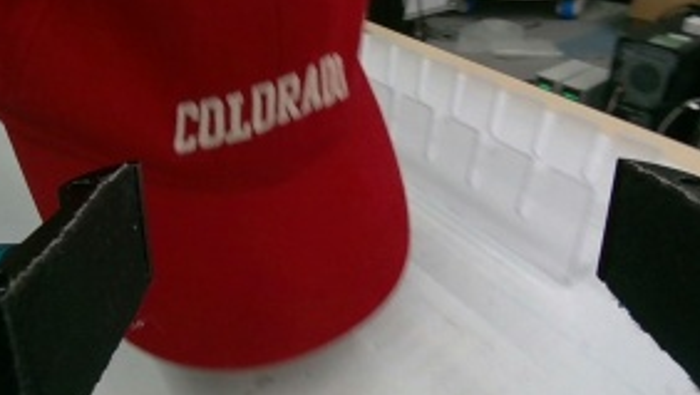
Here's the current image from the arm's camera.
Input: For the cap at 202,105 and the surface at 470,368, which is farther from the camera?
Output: the surface at 470,368
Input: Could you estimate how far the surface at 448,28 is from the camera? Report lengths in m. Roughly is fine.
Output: approx. 2.83 m
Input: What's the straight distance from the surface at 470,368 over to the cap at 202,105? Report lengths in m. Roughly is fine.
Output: approx. 0.18 m
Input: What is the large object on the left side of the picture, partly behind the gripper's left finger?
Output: A red baseball cap.
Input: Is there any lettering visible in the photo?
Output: Yes, lettering is visible in the photo.
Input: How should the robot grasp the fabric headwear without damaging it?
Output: It should grip the fabric gently so that the headwear is not crushed or creased.
